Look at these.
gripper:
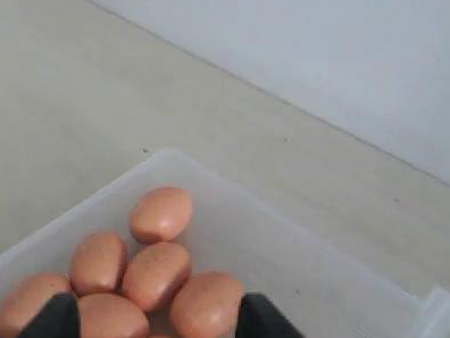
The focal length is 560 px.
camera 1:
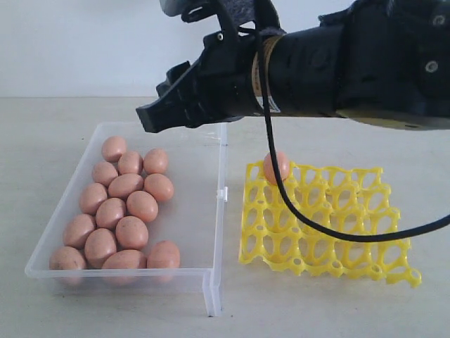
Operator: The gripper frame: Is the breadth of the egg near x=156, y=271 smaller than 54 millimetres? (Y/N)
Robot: Y
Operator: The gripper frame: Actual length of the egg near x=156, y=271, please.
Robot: Around 55 millimetres
